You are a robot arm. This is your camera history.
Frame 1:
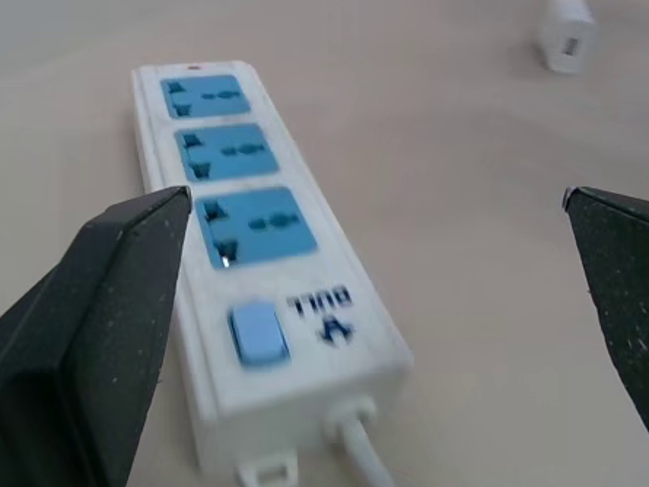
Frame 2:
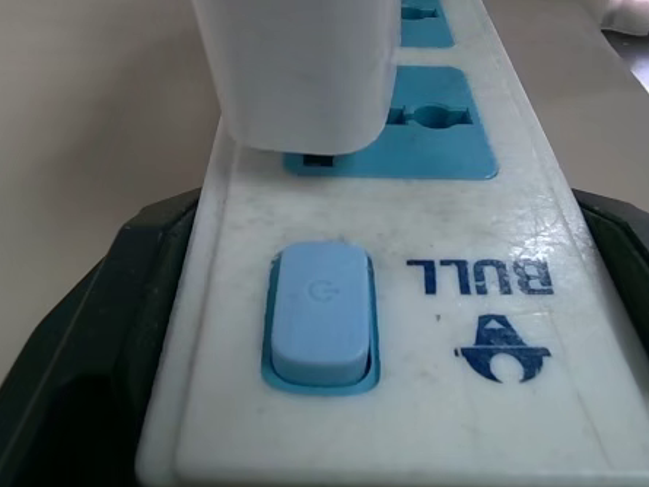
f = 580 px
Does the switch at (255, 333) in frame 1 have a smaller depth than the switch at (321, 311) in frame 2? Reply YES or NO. NO.
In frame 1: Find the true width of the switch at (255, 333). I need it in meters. About 0.013 m.
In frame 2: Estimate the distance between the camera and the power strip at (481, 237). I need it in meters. About 0.077 m.
